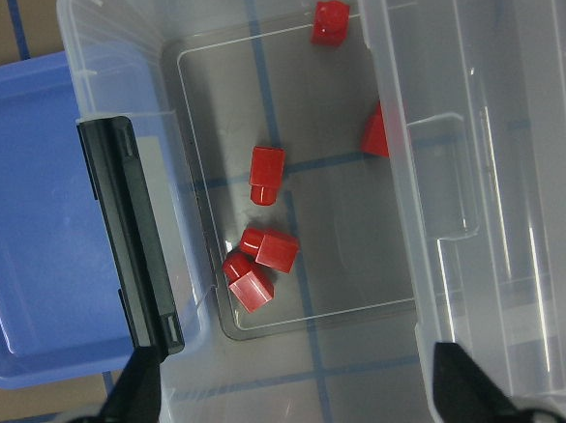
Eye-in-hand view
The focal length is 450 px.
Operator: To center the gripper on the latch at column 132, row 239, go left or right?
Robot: left
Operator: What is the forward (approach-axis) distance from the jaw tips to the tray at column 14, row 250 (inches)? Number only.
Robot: 12.7
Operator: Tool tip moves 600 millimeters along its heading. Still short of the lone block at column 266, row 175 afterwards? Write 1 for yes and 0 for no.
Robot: 0
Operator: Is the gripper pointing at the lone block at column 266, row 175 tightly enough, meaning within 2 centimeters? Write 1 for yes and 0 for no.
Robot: 0
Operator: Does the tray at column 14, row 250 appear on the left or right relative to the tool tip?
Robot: left
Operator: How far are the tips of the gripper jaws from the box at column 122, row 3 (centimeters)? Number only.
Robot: 28.5
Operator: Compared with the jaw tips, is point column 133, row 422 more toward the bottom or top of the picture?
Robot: bottom
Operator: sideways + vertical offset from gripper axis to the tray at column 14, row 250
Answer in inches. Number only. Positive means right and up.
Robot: (-11.0, -1.7)
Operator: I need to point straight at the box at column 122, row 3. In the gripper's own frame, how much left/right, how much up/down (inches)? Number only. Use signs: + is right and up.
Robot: (-4.5, 7.0)
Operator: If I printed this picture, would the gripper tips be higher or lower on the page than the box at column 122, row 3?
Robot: lower
